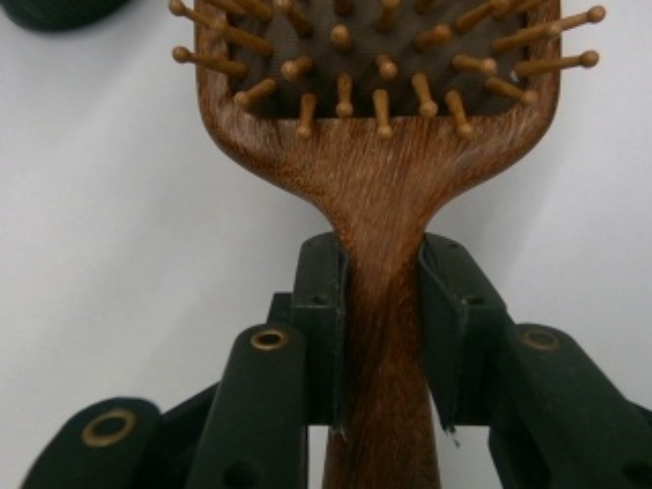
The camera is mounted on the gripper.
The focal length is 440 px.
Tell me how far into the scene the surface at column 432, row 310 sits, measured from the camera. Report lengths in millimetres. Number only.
80
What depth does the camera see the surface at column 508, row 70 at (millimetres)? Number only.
84
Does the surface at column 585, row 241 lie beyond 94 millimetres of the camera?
yes
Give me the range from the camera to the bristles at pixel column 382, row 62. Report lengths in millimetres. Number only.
81
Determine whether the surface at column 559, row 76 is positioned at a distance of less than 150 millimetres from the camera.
yes
